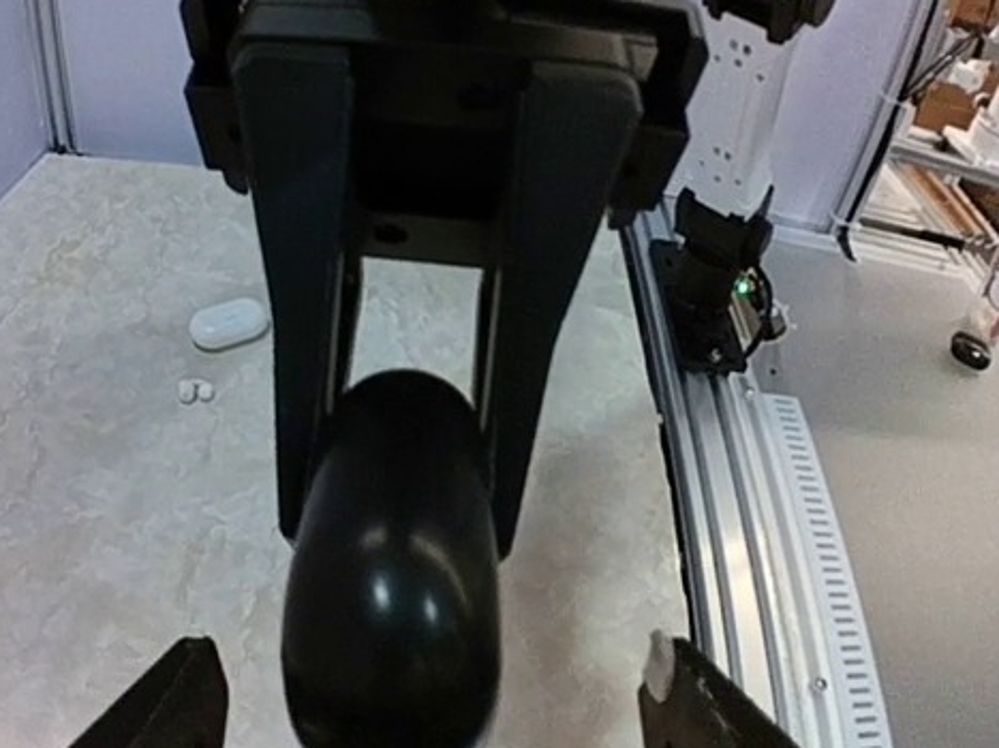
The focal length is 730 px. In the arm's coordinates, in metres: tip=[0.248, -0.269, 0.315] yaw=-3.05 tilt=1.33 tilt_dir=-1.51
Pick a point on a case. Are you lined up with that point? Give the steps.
Case: at (394, 595)
Going straight down, the gripper lands at: (433, 683)
Offset right in the picture: about -0.007 m
Offset up in the picture: about 0.001 m
Picture right, in the arm's axes = (cos(yaw), sin(yaw)) = (cos(-3.05), sin(-3.05)) = (-0.996, -0.091)
Picture up, in the arm's axes = (-sin(yaw), cos(yaw)) = (0.091, -0.996)
Move = offset right * picture right + offset up * picture up = -0.007 * (-0.996, -0.091) + 0.001 * (0.091, -0.996) = (0.007, 0.000) m
Target = tip + move = (0.248, -0.269) + (0.007, 0.000) = (0.255, -0.269) m
Length of the move = sqrt(0.007^2 + 0.000^2) = 0.007 m
Lined up (within 0.02 m)? 0.007 < 0.02, so yes
